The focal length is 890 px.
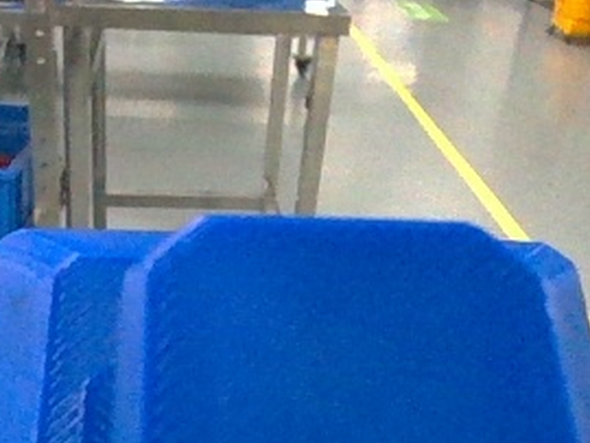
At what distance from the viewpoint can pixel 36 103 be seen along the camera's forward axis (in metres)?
1.652

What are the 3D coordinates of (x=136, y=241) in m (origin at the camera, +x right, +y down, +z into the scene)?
(-0.013, 0.002, 0.074)

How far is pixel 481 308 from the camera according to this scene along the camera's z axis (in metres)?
0.066

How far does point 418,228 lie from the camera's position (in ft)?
0.222

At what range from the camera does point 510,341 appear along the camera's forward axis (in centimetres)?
6.5

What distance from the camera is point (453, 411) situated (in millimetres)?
61

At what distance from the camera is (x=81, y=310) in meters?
0.067

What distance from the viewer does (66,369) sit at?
0.065 meters

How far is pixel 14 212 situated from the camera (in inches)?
65.27

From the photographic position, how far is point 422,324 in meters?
0.064
